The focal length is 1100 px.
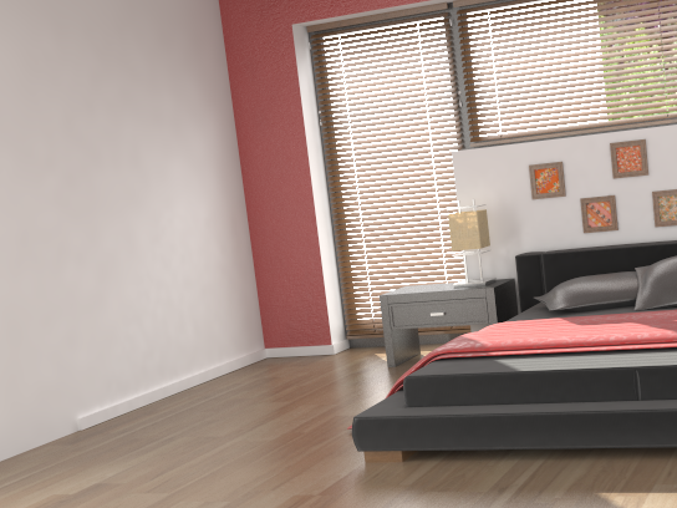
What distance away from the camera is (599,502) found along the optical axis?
134 inches

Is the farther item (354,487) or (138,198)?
(138,198)

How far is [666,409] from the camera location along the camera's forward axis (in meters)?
3.73

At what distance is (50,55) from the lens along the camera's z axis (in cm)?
577

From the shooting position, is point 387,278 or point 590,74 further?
point 387,278

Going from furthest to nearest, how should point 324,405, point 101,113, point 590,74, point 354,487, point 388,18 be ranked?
point 388,18, point 590,74, point 101,113, point 324,405, point 354,487

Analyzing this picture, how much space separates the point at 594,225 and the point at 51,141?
296cm

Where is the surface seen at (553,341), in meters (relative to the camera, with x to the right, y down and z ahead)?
(0.87, 0.36, 4.42)

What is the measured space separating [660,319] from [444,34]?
8.86 ft

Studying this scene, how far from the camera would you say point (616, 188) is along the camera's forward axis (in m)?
6.14

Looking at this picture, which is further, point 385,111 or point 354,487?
point 385,111

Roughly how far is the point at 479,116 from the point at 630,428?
10.8 feet

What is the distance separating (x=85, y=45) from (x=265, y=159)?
1.56 meters

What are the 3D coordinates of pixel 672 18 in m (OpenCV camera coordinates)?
(1.91, -1.35, 6.24)

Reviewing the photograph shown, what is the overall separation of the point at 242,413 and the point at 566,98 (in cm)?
267

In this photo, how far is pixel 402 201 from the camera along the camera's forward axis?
276 inches

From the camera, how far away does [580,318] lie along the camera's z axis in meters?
5.04

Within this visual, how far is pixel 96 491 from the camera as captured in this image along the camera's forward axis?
4.41 m

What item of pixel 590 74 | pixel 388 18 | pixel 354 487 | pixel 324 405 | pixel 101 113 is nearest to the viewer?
pixel 354 487

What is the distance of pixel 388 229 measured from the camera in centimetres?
708

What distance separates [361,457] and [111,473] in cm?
108

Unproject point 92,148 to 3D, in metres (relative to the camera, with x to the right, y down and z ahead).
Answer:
(-1.29, -0.55, 6.00)

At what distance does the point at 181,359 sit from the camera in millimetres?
6533
